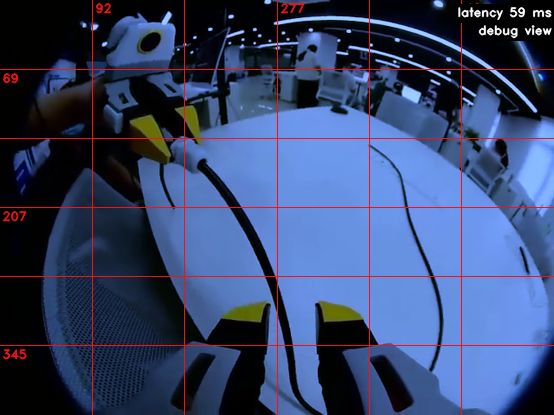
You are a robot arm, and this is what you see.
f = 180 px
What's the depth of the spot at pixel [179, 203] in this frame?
The image puts the spot at pixel [179, 203] at a depth of 12.6 in.
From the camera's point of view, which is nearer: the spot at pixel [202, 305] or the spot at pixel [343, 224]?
Out of the spot at pixel [202, 305] and the spot at pixel [343, 224], closest to the camera is the spot at pixel [202, 305].
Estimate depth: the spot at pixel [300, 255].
From the look of it, the spot at pixel [300, 255] is 10.5 in from the camera.
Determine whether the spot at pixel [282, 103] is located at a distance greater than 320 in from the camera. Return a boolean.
False
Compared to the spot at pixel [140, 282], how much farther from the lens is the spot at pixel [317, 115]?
In this image, the spot at pixel [317, 115] is behind the spot at pixel [140, 282] by roughly 22.9 in.
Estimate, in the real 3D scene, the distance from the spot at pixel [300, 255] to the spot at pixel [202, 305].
From the spot at pixel [300, 255] to the spot at pixel [202, 305] it is 6.2 in.
